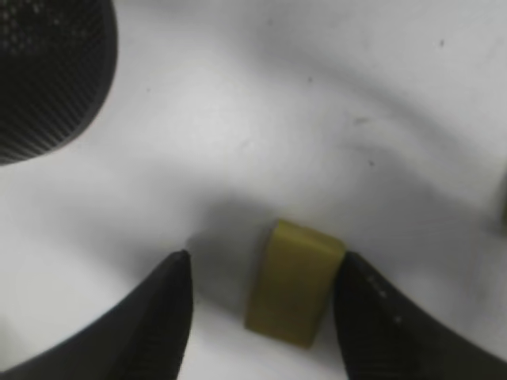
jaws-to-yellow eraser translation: Right by 0.9cm / up by 0.1cm / back by 0.2cm.
